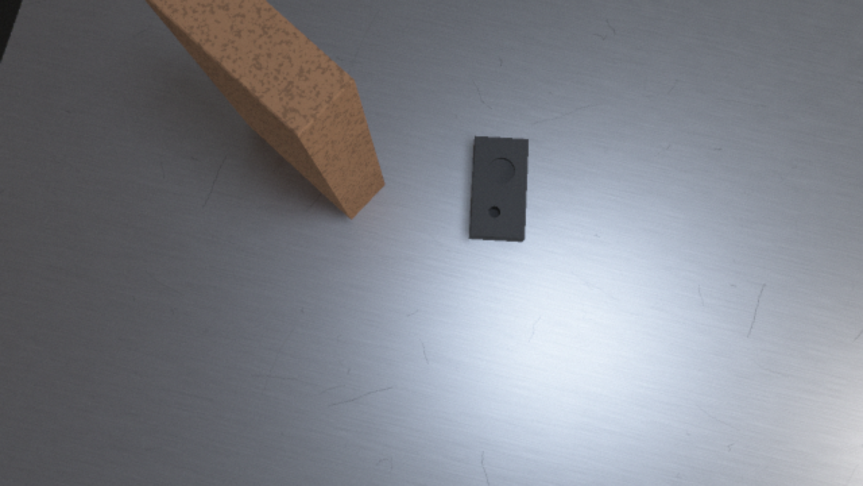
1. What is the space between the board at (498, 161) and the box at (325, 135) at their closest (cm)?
5.7
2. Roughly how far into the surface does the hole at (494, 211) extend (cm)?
1.0
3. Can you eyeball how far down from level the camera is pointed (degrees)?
81
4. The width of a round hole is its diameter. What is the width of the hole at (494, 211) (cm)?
0.8
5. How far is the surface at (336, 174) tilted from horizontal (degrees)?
90
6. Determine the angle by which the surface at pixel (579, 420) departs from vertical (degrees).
90
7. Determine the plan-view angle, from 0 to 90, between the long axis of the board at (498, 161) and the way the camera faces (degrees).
4
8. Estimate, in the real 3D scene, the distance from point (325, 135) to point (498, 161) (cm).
17.6
